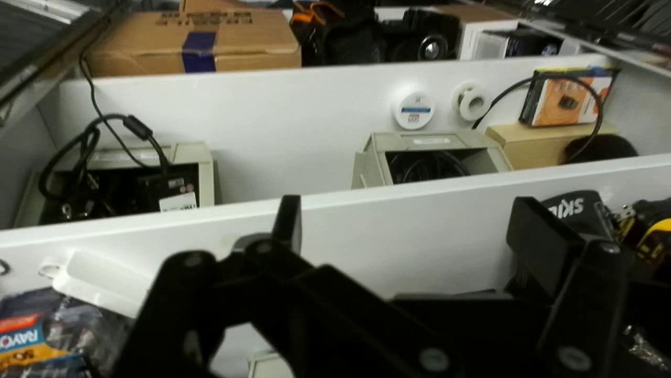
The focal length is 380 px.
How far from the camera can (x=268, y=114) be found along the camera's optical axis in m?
0.585

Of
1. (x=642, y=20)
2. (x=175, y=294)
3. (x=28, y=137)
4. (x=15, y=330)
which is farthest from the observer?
(x=642, y=20)

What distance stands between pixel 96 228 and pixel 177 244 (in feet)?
0.183

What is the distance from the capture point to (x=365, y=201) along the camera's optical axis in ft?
1.032

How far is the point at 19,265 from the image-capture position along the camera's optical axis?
10.63 inches

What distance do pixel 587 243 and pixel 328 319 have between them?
0.090m

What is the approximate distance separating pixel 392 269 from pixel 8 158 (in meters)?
0.451

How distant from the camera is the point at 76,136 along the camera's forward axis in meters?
0.542

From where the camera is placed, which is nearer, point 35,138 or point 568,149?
point 35,138

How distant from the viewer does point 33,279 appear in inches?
10.92

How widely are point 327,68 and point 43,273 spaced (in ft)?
1.434

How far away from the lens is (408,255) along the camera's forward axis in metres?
0.363

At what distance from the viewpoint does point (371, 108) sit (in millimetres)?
620

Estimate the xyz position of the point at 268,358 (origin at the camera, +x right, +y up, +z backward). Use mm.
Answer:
(-71, -172, -393)

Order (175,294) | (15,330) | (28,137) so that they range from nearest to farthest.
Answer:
(175,294) → (15,330) → (28,137)

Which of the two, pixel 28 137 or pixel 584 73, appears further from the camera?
pixel 584 73

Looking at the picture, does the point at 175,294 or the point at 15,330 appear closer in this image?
the point at 175,294

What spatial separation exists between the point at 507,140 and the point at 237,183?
447 millimetres

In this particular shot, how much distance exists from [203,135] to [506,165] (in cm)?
45.2

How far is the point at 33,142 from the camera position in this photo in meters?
0.491

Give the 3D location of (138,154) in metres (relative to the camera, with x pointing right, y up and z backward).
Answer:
(-0.272, 0.049, -0.526)

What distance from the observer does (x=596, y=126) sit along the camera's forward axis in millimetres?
659

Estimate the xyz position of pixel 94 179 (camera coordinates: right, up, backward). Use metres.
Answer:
(-0.323, 0.014, -0.512)
